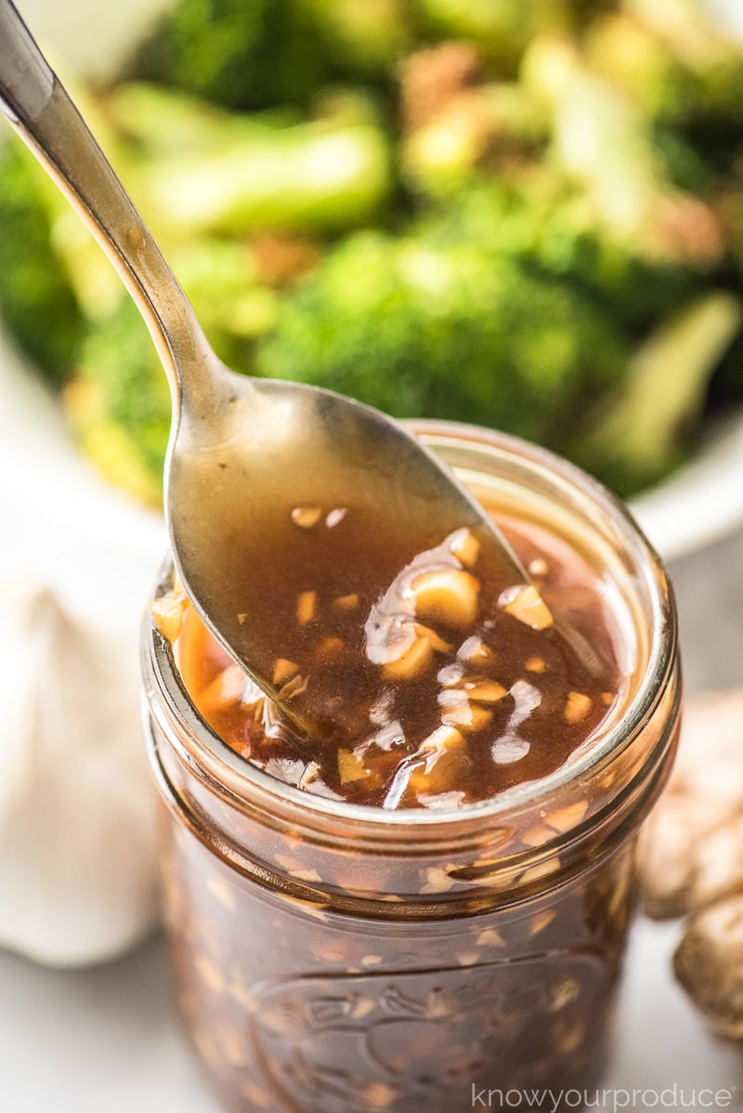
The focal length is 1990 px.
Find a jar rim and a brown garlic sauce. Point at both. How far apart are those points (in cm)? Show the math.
Jar rim: pixel (508, 797), depth ≈ 24.3 cm
Brown garlic sauce: pixel (414, 662), depth ≈ 26.1 cm
Gap in the image plane ≈ 1.9 cm
Depth gap = 26.1 - 24.3 = 1.8 cm
Straight-line distance = √(gap in the image plane² + depth gap²) = √(1.9² + 1.8²) = 2.6 cm
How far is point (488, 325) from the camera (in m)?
0.386
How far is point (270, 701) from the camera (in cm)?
26.1
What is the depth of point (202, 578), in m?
0.265
